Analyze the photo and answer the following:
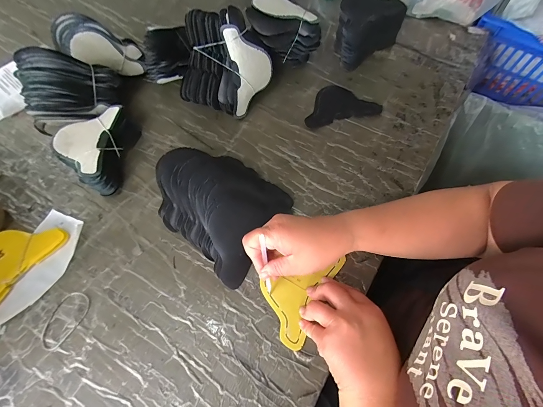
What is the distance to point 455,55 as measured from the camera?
0.54 meters

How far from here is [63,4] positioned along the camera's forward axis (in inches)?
25.60

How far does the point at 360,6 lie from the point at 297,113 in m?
0.22

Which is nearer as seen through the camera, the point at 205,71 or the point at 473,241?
the point at 473,241

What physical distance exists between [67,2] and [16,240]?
580 millimetres

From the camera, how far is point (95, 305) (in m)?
0.37

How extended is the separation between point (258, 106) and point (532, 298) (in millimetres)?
457

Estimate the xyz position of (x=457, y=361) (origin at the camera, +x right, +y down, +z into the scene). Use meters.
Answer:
(0.151, 0.128, 0.208)

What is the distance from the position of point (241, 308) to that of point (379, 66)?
20.44 inches

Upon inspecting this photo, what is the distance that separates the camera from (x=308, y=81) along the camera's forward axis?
0.53m

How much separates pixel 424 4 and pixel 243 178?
0.55 meters

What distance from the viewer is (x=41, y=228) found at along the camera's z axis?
411 mm

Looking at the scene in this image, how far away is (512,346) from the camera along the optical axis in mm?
178

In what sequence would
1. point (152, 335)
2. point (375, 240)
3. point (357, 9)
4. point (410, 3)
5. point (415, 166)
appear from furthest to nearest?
point (410, 3) > point (357, 9) > point (415, 166) > point (152, 335) > point (375, 240)

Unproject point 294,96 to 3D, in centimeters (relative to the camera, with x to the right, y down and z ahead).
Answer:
(4.5, -20.2, 51.4)

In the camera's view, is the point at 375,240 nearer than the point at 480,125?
Yes

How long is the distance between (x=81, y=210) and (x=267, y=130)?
1.054 feet

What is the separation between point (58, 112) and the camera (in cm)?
42.3

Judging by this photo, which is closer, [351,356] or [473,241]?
[351,356]

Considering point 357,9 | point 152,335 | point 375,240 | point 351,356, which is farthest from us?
point 357,9

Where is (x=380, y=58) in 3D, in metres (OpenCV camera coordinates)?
(0.224, -0.297, 0.550)

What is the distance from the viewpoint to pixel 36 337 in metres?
0.35

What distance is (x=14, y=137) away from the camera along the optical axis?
0.50 meters
